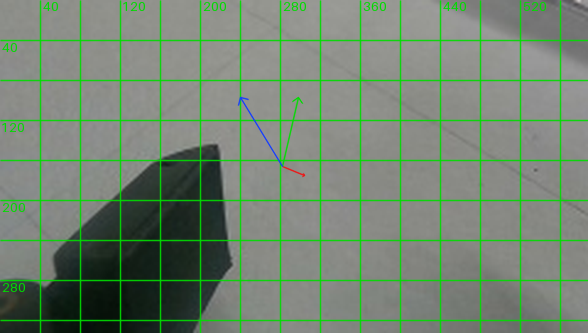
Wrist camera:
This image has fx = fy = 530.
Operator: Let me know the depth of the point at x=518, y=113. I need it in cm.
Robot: 15.8 centimeters.
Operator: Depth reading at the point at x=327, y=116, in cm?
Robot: Roughly 16.6 centimeters from the viewpoint.
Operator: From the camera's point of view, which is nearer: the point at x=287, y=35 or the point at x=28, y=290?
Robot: The point at x=28, y=290 is closer to the camera.
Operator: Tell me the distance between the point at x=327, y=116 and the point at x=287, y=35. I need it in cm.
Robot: It's about 3.9 centimeters.
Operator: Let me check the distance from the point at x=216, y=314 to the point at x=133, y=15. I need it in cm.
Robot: I'd say 11.9 centimeters.
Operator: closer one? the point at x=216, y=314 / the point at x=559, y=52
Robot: Pretty sure it's the point at x=216, y=314.
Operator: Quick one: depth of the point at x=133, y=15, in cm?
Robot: Maybe 20.1 centimeters.
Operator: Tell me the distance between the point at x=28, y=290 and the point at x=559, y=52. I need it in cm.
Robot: About 16.7 centimeters, straight-line.
